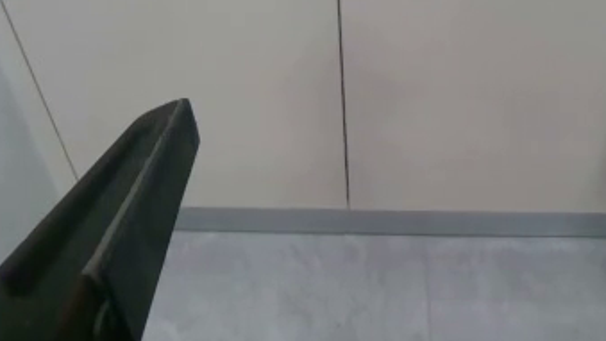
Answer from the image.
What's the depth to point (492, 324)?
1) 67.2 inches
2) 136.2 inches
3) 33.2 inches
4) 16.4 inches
3) 33.2 inches
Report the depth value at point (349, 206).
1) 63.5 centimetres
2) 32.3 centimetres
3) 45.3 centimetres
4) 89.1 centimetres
4) 89.1 centimetres
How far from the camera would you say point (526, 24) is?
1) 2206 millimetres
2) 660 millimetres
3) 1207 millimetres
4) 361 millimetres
2) 660 millimetres
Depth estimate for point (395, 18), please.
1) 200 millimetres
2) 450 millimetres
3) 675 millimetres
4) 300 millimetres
3) 675 millimetres
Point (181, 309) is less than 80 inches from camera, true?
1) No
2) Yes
2) Yes
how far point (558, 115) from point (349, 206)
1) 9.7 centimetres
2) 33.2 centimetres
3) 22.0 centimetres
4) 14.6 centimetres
2) 33.2 centimetres
